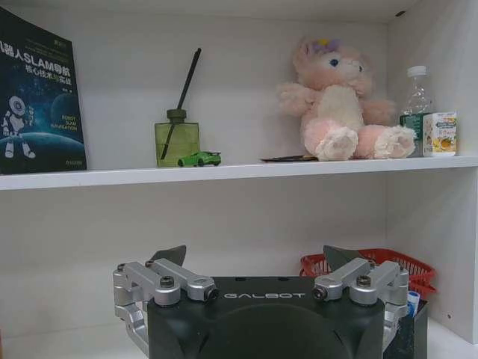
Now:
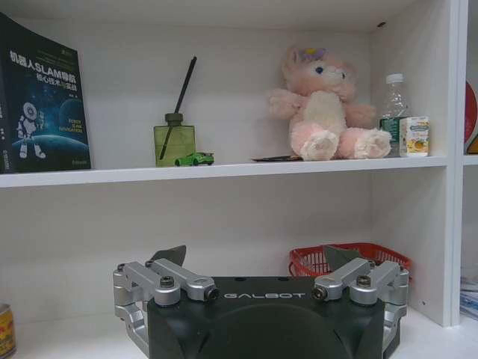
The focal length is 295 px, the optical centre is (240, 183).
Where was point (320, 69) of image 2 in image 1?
[335, 62]
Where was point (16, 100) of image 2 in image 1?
[3, 94]
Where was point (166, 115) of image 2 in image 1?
[168, 111]
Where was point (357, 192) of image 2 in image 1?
[372, 194]
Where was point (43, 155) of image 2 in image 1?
[33, 155]
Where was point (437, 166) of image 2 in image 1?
[466, 167]
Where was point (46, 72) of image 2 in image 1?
[37, 63]
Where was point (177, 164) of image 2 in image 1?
[180, 164]
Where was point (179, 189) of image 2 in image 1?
[182, 191]
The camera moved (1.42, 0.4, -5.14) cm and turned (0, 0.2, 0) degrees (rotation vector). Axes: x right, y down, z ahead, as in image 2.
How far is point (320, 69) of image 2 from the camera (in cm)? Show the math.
In image 1: (335, 62)
Lens distortion: small
With the camera's turn undone = (335, 62) rotated by (0, -0.2, 0) degrees = (334, 62)
Parallax in x = 334 − 320 = 14 px
Pixels from centre = 334 − 240 = 94 px
Depth = (focal length × move right − pixels from centre × move ahead) / parallax = (295 × 1.42 − 94 × (-5.14)) / 14 = (418.9 − (-483.16)) / 14 = 902.06 / 14 = 64.4 cm
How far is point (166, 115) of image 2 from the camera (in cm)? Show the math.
In image 1: (168, 111)
Lens distortion: small
With the camera's turn undone = (168, 111) rotated by (0, -0.2, 0) degrees = (167, 111)
Parallax in y = 111 − 115 = -4 px, too small to triangulate
Depth ≈ 65.3 cm
